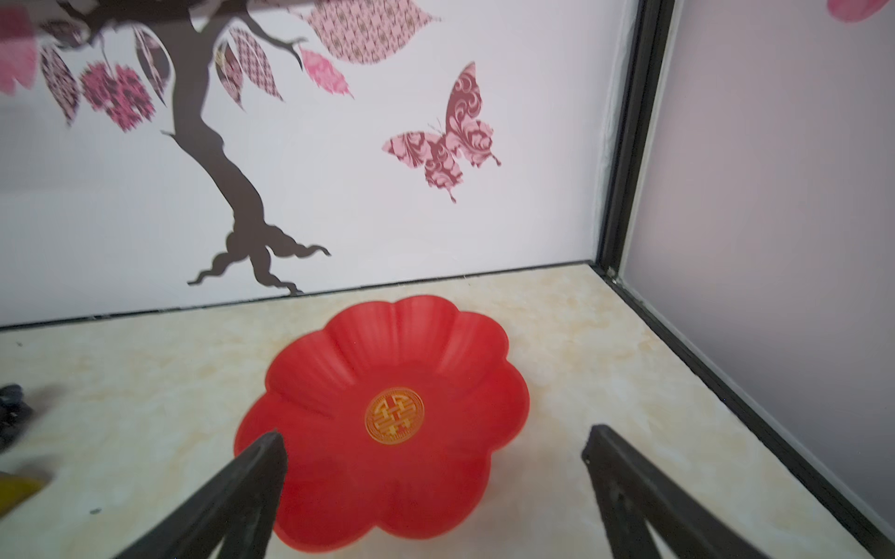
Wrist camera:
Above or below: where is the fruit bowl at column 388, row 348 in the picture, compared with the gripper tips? The fruit bowl at column 388, row 348 appears above the gripper tips in the picture.
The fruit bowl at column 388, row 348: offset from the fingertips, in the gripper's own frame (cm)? Move 6.1 cm to the left, 16.5 cm down and 24.1 cm forward.
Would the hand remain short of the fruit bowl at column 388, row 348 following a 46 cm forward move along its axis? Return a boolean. False
